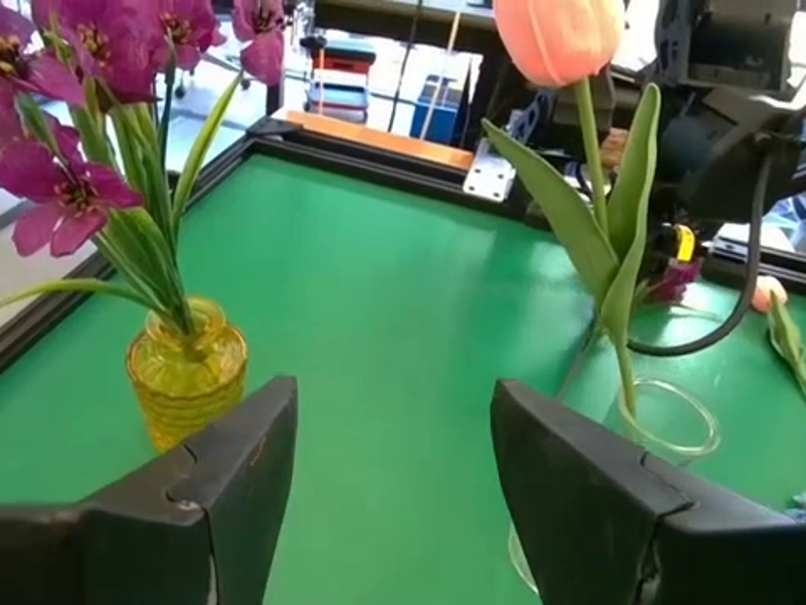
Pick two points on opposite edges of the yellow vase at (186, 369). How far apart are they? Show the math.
Physical size: about 7.0 cm
Edge pixels: (134, 392), (245, 344)
Size in pixels = sqrt((245 - 134)^2 + (392 - 344)^2) = 121 px
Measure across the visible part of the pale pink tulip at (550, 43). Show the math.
Physical size: about 3.5 cm
Edge pixels: (504, 43), (618, 43)
Size in pixels = 618 - 504 = 114 px
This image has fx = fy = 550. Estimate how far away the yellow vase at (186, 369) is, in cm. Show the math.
Depth = focal length * physical size / size in pixels = 550 * 7.0 / 121 = 31.8 cm
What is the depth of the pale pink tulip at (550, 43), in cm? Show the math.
Depth = focal length * physical size / size in pixels = 550 * 3.5 / 114 = 16.9 cm
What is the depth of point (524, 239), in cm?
63.4
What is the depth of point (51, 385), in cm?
39.5
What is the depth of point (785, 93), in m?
0.363
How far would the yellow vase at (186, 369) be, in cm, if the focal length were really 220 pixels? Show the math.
Depth = focal length * physical size / size in pixels = 220 * 7.0 / 121 = 12.7 cm
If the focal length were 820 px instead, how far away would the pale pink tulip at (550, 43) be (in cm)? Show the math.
Depth = focal length * physical size / size in pixels = 820 * 3.5 / 114 = 25.2 cm
